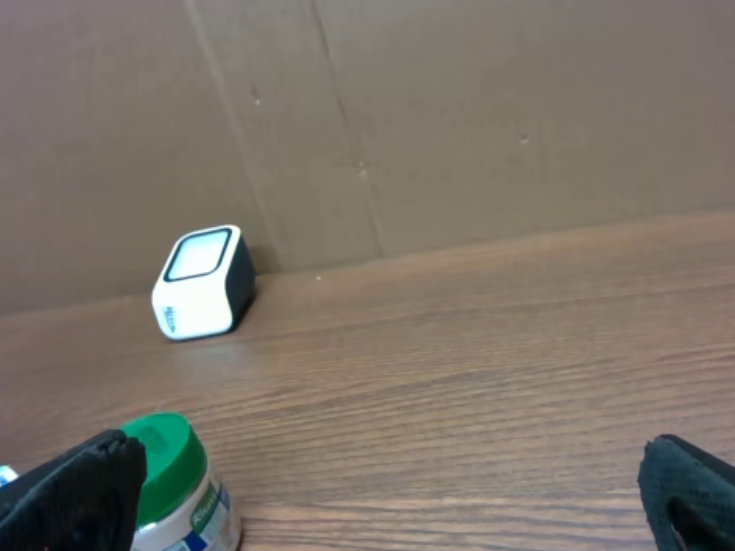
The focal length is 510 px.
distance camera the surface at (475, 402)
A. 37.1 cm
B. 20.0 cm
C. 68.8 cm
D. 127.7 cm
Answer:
A
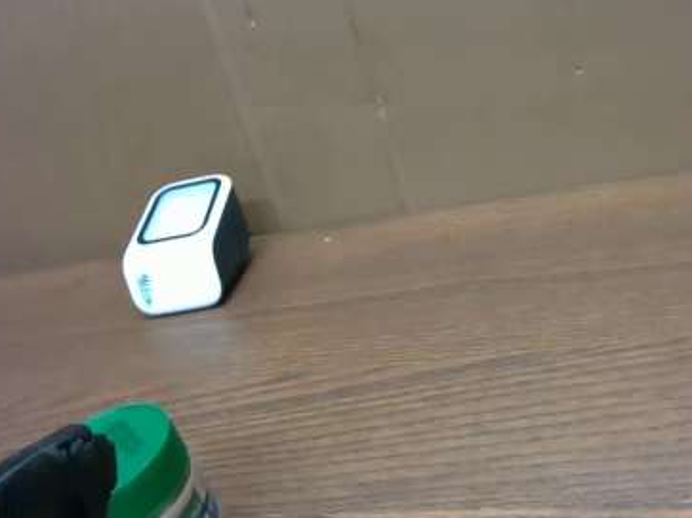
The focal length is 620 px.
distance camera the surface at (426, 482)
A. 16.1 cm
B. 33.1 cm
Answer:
B
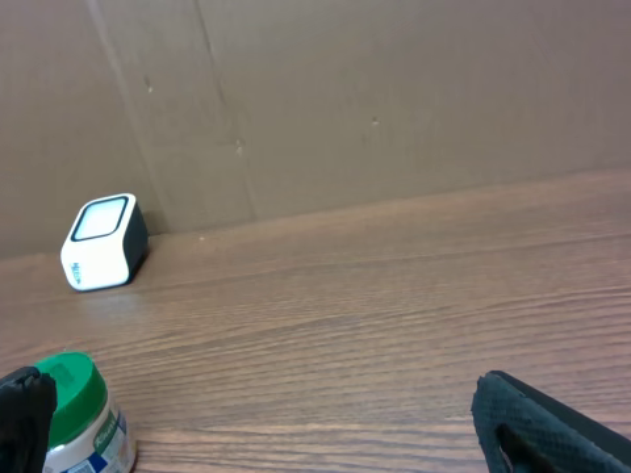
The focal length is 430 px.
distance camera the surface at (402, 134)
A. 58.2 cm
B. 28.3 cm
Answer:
A
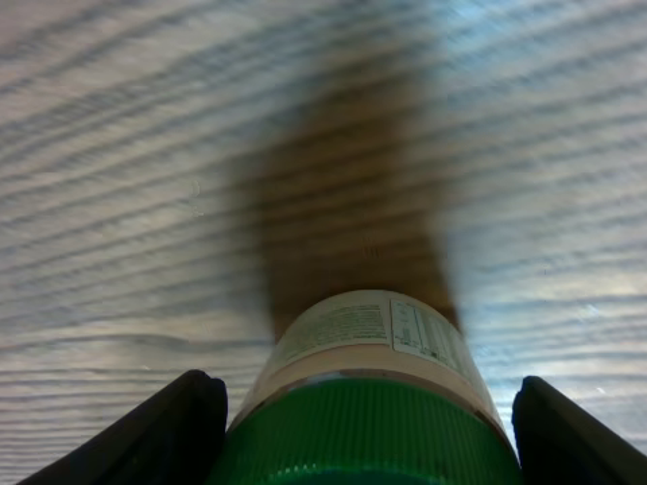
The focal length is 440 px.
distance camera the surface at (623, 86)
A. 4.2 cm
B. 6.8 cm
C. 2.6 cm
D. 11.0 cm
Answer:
D
